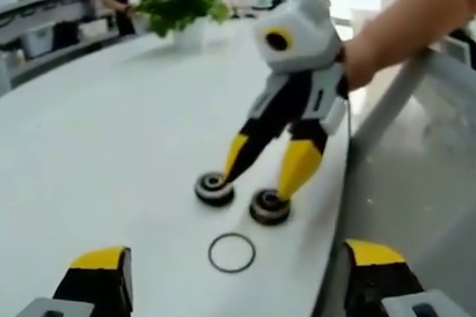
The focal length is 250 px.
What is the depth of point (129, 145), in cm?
37.2
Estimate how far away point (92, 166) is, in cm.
32.6
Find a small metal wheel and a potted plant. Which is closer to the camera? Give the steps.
Small metal wheel: pixel (212, 191), depth ≈ 26.2 cm
Potted plant: pixel (178, 6), depth ≈ 77.5 cm
Comparison: 26.2 < 77.5
Answer: small metal wheel
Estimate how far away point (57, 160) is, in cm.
33.7
